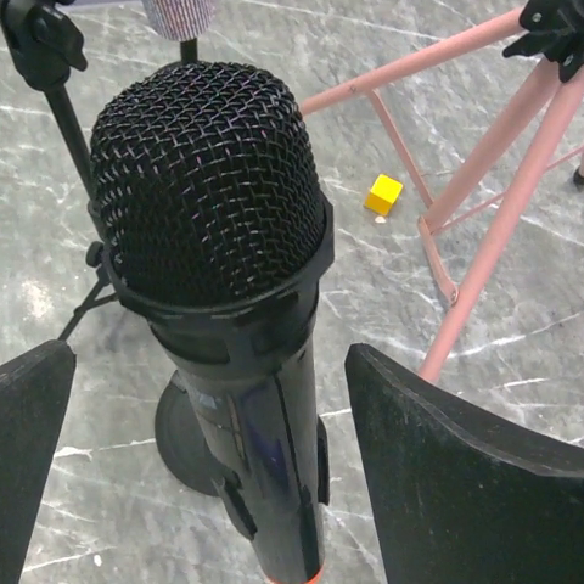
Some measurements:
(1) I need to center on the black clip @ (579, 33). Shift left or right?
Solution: That's right.
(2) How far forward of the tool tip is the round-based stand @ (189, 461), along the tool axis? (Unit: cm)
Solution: 8.7 cm or so.
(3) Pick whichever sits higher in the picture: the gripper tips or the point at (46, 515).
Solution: The gripper tips are higher in the picture.
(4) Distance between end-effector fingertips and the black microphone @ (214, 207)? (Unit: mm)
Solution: I estimate 67 mm.
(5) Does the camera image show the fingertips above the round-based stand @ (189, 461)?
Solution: Yes.
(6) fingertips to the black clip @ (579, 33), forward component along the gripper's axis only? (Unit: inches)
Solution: Around 7.7 in forward.
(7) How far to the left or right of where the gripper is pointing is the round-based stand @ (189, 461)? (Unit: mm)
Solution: Estimate: 25 mm left.
